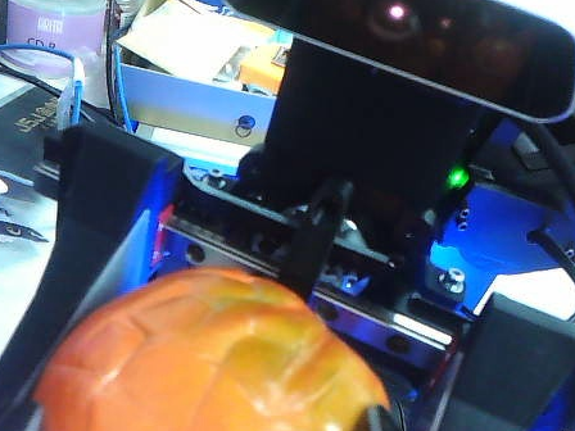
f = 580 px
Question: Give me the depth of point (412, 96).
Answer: about 148 millimetres

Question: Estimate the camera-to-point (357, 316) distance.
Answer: about 158 millimetres

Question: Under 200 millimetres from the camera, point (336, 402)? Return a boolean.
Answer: true

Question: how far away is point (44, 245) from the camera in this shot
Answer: about 470 millimetres

